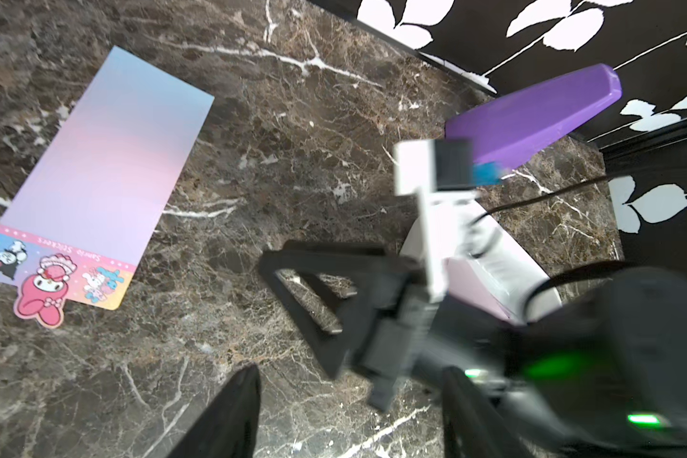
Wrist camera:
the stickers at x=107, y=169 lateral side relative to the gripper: left
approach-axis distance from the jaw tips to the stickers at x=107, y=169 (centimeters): 20
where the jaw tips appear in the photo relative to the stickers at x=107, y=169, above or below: below
